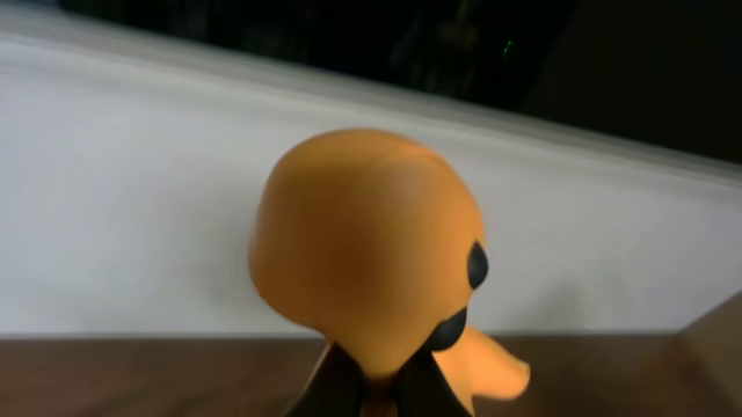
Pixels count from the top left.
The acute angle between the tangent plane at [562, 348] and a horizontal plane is 0 deg.
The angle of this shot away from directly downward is 52 deg.
